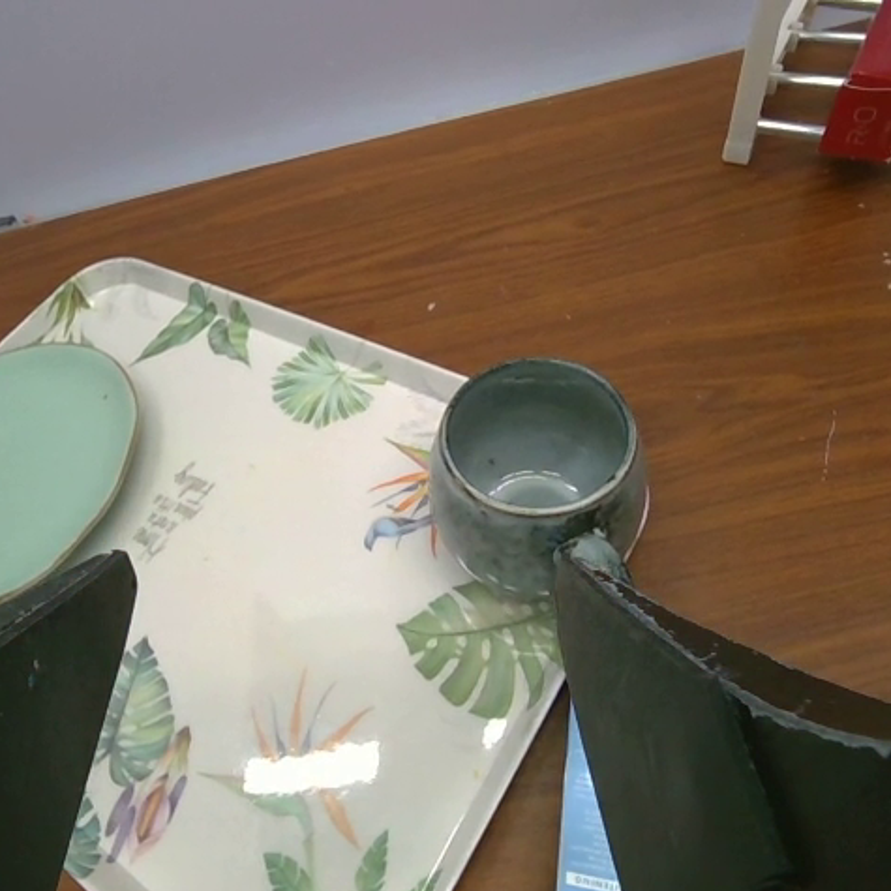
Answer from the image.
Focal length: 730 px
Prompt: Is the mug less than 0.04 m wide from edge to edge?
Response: no

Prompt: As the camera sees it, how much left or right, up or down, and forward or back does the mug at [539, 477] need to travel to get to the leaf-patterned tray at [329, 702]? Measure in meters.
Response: 0.105 left, 0.105 down, 0.031 back

